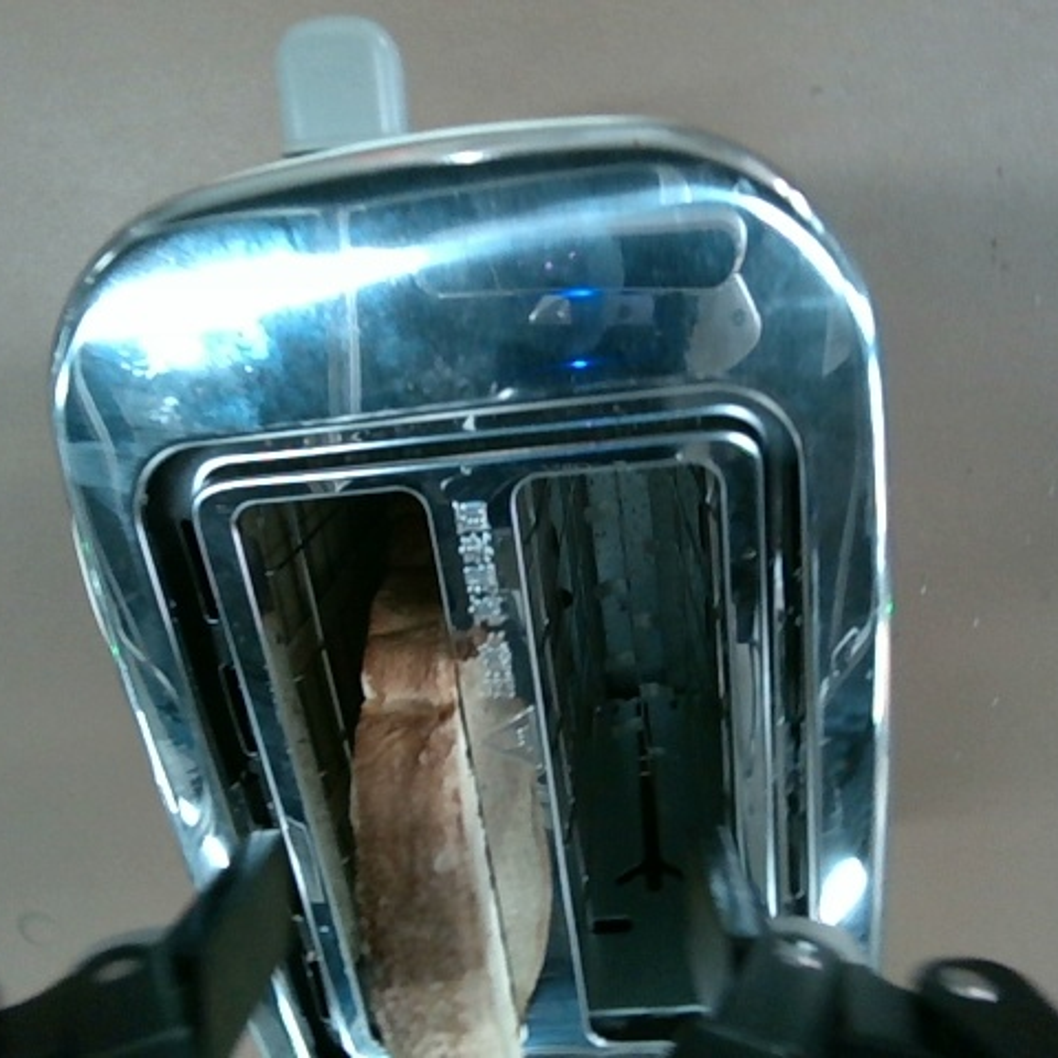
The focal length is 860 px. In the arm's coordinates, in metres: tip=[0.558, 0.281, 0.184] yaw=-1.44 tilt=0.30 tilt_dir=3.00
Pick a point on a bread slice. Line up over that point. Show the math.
Bread slice: pixel (437, 847)
Going straight down, the gripper lands at: (489, 861)
Offset right in the image ≈ -0.006 m
Offset up in the image ≈ 0.016 m
Image right, in the arm's axes = (cos(yaw), sin(yaw)) = (cos(-1.44), sin(-1.44)) = (0.130, -0.991)
Image up, in the arm's axes = (-sin(yaw), cos(yaw)) = (0.991, 0.130)
Move = offset right × image right + offset up × image up = -0.006 × (0.130, -0.991) + 0.016 × (0.991, 0.130) = (0.015, 0.008) m
Target = tip + move = (0.558, 0.281) + (0.015, 0.008) = (0.573, 0.289) m
Distance to move = √(0.015² + 0.008²) = 0.017 m
Lined up before the move (within 0.02 m)? 0.017 < 0.02, so yes
